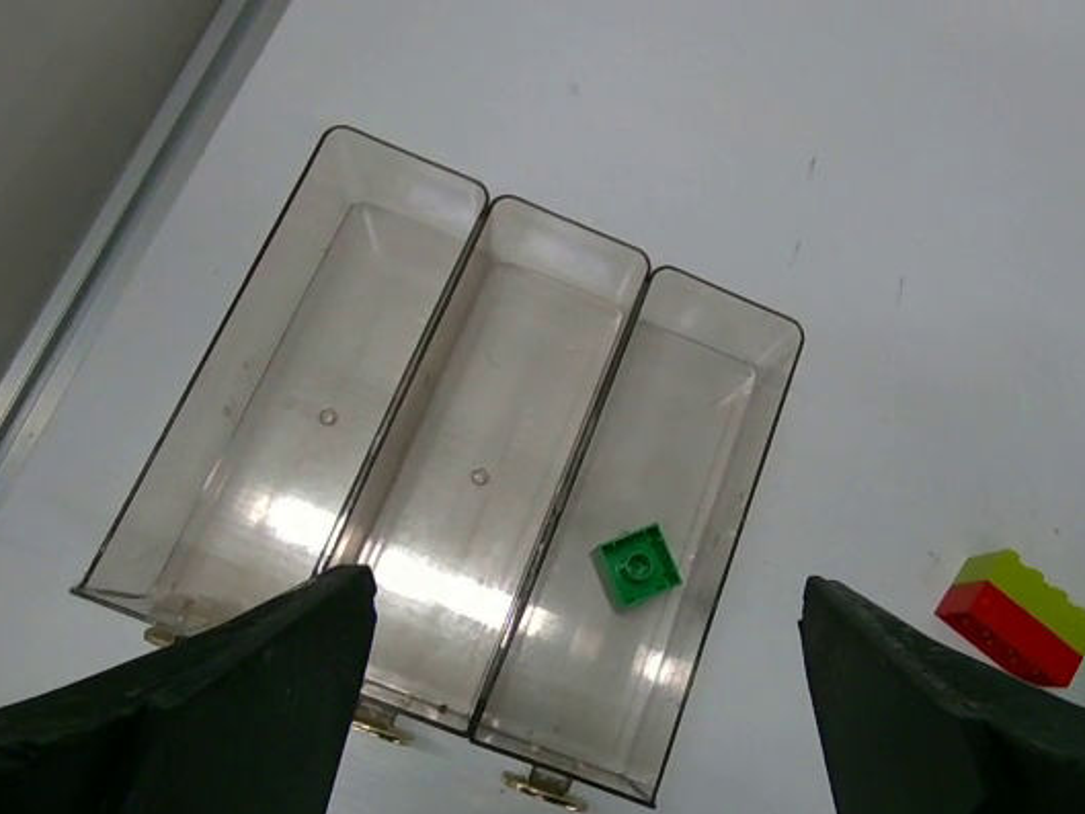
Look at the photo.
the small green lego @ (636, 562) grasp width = 1.4 inches
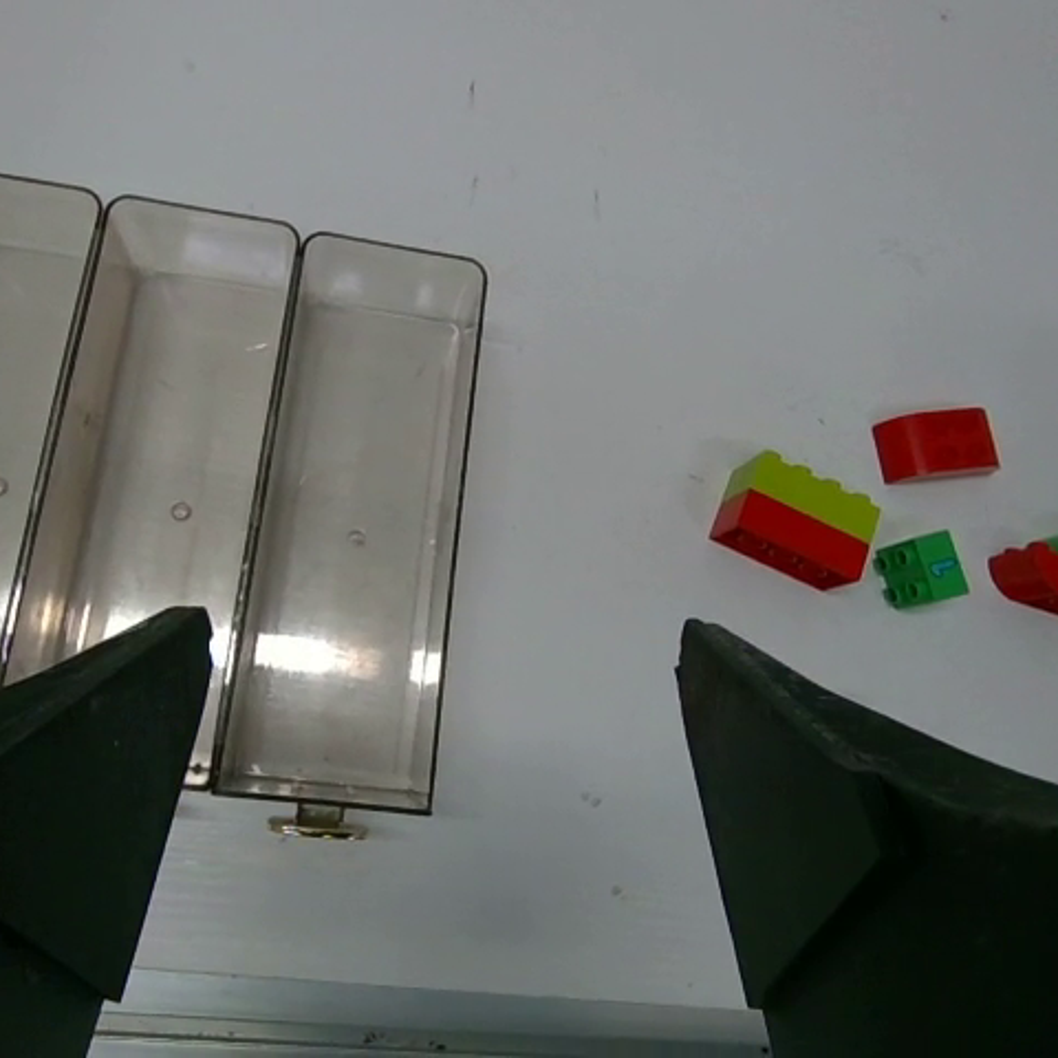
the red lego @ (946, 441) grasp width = 1.3 inches
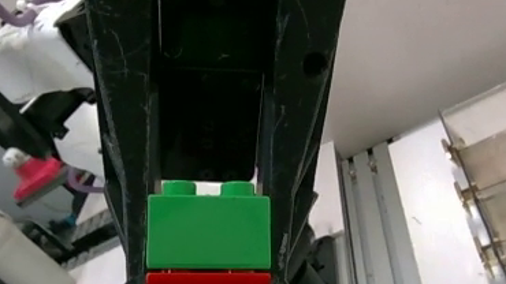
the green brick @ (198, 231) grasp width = 0.7 inches
